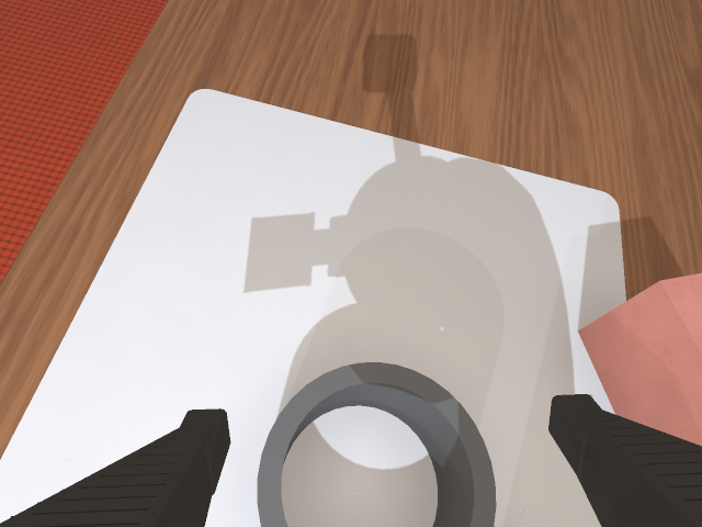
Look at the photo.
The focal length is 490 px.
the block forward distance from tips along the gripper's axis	9.6 centimetres.
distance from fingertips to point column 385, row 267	16.4 centimetres.
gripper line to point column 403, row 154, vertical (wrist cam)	Up 4.6 centimetres.
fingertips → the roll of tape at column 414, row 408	10.0 centimetres.
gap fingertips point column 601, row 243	25.1 centimetres.
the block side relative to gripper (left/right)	Right.
